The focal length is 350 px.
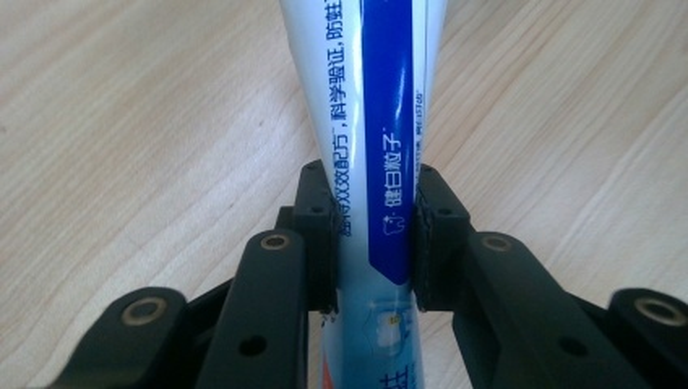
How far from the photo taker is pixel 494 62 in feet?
0.574

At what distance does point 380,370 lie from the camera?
85mm

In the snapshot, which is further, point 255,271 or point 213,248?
point 213,248

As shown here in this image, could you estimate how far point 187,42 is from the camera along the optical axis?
6.38 inches

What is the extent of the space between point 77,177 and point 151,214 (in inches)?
1.42

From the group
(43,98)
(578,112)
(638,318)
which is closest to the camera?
(638,318)

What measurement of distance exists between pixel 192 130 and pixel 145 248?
56mm

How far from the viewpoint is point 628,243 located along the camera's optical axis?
0.174 m

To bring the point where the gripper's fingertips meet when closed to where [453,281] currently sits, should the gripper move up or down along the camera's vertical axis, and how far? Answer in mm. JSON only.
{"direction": "down", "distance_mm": 18}

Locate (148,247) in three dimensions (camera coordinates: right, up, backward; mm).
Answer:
(-86, -23, -154)

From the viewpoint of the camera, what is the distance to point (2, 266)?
148 millimetres

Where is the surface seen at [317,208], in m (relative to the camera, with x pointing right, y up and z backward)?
(-0.006, -0.003, -0.079)

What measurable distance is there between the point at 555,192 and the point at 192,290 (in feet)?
0.583

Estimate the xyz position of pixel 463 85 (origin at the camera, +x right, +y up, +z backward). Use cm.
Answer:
(5.8, 5.4, -17.3)

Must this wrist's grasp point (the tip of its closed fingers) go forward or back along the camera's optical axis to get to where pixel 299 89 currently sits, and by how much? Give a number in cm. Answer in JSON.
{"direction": "forward", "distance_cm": 5.3}

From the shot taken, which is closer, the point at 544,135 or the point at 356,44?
the point at 356,44

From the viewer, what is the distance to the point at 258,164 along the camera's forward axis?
0.528 ft

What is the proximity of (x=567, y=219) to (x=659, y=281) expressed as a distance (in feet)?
0.186

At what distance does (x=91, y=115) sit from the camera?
0.512 ft

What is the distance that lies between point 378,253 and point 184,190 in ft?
0.364

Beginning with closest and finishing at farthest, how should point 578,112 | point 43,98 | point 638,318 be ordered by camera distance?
point 638,318
point 43,98
point 578,112

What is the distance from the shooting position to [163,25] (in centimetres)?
16.2

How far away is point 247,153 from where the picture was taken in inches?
6.33

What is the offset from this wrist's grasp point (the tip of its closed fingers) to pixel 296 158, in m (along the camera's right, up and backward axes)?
(-0.032, 0.019, -0.051)

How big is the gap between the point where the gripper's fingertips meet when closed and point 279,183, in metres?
0.064

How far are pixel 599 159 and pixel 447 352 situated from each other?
123mm
